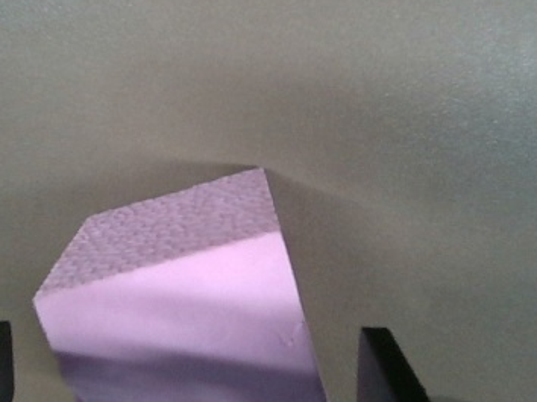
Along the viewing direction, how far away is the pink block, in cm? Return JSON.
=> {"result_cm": 13.4}
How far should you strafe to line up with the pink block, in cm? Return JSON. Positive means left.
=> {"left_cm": 0.2}
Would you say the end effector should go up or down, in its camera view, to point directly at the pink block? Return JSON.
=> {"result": "up"}
